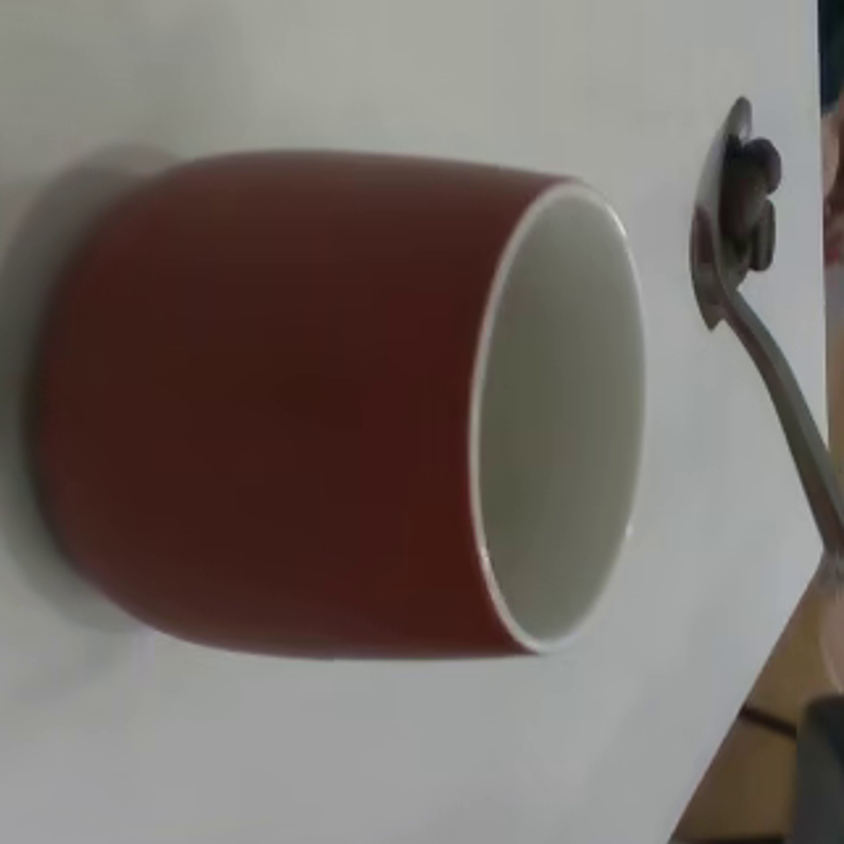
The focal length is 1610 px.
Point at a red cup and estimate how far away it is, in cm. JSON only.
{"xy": [337, 403], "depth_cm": 24.5}
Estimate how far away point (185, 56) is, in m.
0.321
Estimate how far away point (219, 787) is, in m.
0.349
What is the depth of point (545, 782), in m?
0.514
